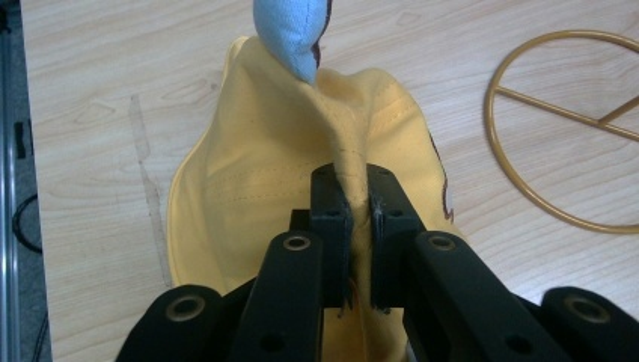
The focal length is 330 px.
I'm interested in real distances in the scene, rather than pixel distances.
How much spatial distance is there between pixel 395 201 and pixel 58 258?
24.6 cm

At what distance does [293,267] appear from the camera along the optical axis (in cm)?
6.5

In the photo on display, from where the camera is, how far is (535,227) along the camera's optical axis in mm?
220

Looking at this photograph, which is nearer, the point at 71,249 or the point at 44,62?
the point at 71,249

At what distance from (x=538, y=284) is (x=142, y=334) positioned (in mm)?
235

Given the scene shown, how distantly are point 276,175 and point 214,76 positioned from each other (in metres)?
0.162

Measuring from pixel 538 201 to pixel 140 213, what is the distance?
27.6 centimetres

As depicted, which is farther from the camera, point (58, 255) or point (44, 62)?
point (44, 62)

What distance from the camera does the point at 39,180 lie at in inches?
9.39

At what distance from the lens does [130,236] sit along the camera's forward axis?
0.225m

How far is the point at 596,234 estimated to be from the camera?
0.712 feet

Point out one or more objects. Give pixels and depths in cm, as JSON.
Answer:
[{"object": "yellow cap", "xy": [302, 150], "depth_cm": 13.1}, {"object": "blue brim", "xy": [293, 30], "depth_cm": 9.1}]

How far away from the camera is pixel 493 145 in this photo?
235 millimetres

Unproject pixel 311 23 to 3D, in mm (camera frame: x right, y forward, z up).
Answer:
(-2, 91, 44)

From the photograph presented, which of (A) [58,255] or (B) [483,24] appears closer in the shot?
(A) [58,255]

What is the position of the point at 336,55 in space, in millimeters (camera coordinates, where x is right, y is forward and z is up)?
(14, 260, 101)

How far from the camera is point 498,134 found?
239mm

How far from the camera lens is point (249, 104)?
14.0cm
